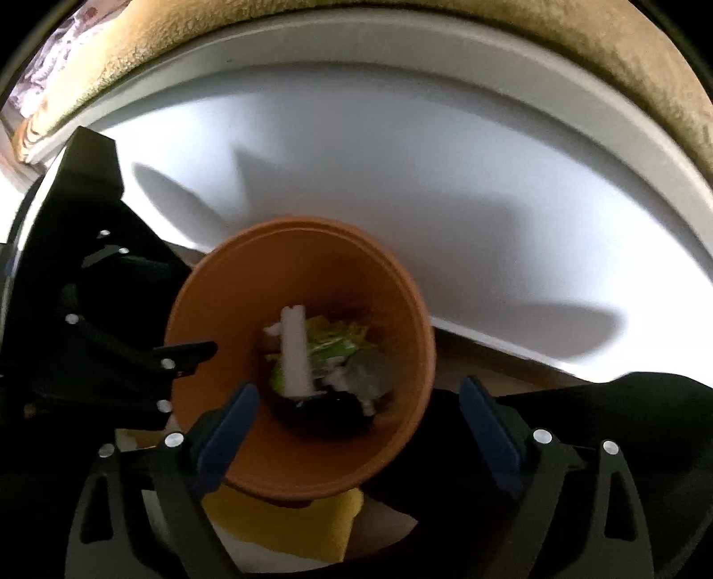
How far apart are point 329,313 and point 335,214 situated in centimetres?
19.8

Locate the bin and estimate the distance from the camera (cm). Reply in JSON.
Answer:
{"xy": [213, 303], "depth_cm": 25.5}

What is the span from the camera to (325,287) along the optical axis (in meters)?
0.342

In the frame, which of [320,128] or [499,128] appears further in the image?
[320,128]

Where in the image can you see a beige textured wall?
[592,33]

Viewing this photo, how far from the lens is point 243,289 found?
0.935 ft

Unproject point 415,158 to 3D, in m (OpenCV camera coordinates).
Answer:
(0.033, -0.088, 0.140)

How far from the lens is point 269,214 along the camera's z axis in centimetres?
26.3

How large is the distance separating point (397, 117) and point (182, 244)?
0.492 meters

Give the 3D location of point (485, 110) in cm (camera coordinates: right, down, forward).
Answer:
(5.8, -9.1, 9.1)

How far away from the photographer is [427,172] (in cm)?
14.8

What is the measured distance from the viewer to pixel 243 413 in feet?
0.303

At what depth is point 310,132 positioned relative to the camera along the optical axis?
0.144 m

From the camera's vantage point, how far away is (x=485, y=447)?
0.078 metres

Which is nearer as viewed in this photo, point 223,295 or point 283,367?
point 223,295

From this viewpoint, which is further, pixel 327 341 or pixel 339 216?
pixel 327 341

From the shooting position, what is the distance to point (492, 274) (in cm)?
22.2

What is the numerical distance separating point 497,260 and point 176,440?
23.1 cm

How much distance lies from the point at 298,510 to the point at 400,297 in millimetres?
266
